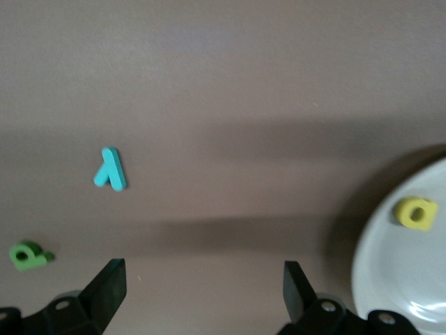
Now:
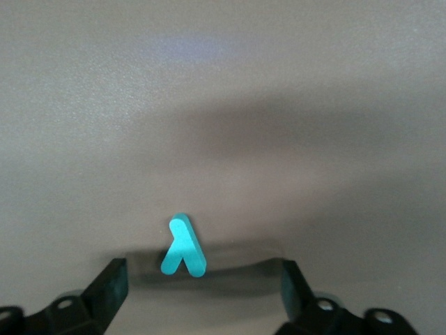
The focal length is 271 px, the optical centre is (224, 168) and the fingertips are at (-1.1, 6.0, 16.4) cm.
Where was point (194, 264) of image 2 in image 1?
[116, 182]
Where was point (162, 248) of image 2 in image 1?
[95, 166]
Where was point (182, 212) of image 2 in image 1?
[113, 146]
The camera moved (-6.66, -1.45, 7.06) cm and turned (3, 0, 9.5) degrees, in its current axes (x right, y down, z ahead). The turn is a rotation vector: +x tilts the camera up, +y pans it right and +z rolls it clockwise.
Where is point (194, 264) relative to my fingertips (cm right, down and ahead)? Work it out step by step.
In image 1: (116, 182)
Lens distortion: small
Corrected for the turn = (116, 182) rotated by (-3, 0, -9.5) degrees = (120, 214)
Shift in x = 120 - 194 = -74 px
Pixels from centre = 120 - 224 = -104 px
Depth = (focal length × move right - pixels from centre × move ahead) / shift = (271 × (-6.66) - (-104) × 7.06) / (-74) = (-1804.86 - (-734.24)) / (-74) = -1070.62 / (-74) = 14.5 cm
Right of the camera = (x - centre x) × depth / focal length = (194 - 224) × 14.5 / 271 = -1.6 cm
Down from the camera = (y - centre y) × depth / focal length = (264 - 168) × 14.5 / 271 = 5.1 cm
Offset = (right, down, depth) - fingertips = (-1.6, 5.1, 14.5) - (-1.1, 6.0, 16.4) = (-0.5, -0.9, -1.9) cm
Would the fingertips close on that exact spot? maybe
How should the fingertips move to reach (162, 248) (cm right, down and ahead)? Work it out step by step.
In image 1: (95, 166)
Lens distortion: small
Corrected for the turn = (95, 166) rotated by (-3, 0, -9.5) degrees = (97, 202)
Shift in x = 97 - 162 = -65 px
Pixels from centre = 97 - 224 = -127 px
Depth = (focal length × move right - pixels from centre × move ahead) / shift = (271 × (-6.66) - (-127) × 7.06) / (-65) = (-1804.86 - (-896.62)) / (-65) = -908.24 / (-65) = 14.0 cm
Right of the camera = (x - centre x) × depth / focal length = (162 - 224) × 14.0 / 271 = -3.2 cm
Down from the camera = (y - centre y) × depth / focal length = (248 - 168) × 14.0 / 271 = 4.1 cm
Offset = (right, down, depth) - fingertips = (-3.2, 4.1, 14.0) - (-1.1, 6.0, 16.4) = (-2.1, -1.9, -2.4) cm
Would the fingertips close on that exact spot? no
